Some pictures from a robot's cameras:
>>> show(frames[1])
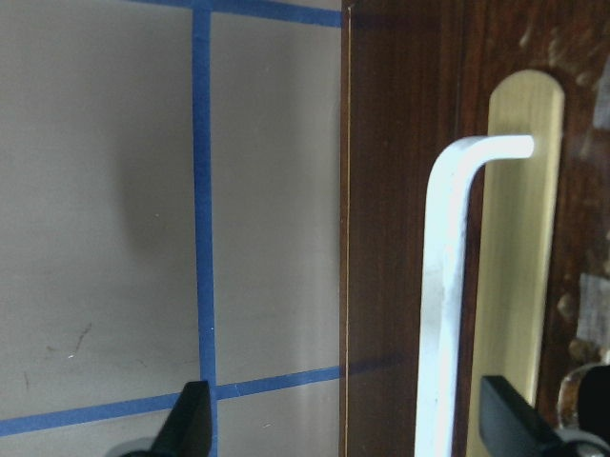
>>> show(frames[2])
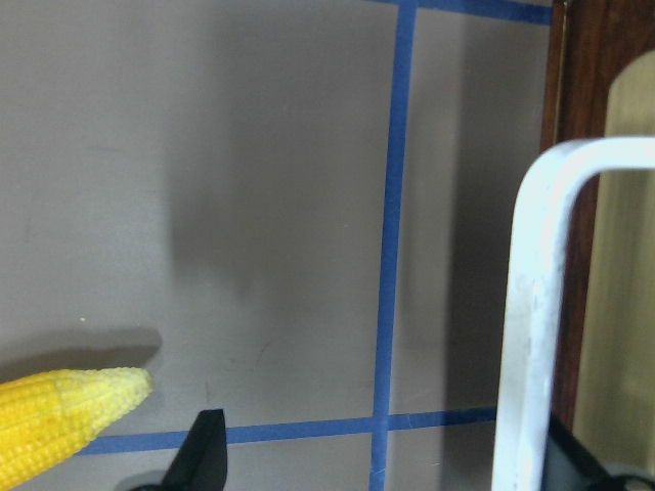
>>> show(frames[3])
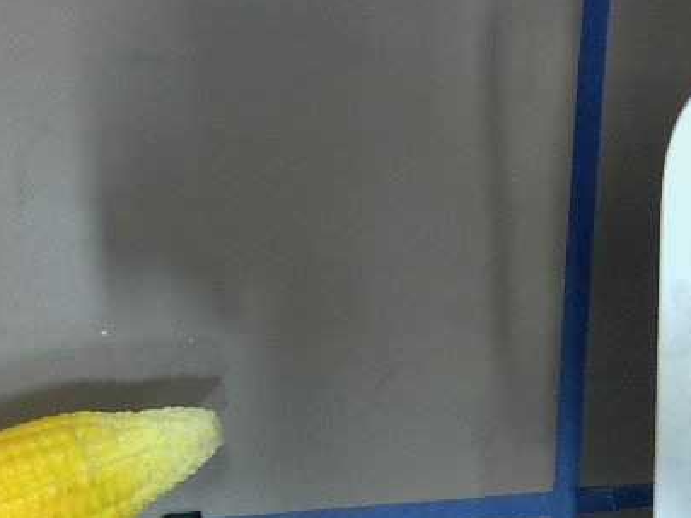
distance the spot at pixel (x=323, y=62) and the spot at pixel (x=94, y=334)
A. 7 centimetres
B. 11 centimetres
B
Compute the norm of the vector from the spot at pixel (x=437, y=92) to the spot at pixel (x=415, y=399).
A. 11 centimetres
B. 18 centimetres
A
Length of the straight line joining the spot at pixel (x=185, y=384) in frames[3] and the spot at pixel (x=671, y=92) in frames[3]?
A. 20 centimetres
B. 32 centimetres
A
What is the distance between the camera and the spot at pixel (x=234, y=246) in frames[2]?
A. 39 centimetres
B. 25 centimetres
B
